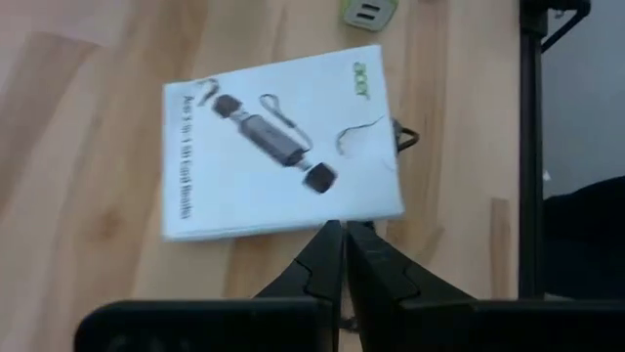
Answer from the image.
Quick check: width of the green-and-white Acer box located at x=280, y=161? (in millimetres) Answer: 120 millimetres
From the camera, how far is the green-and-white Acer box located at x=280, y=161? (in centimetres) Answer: 15.6 centimetres
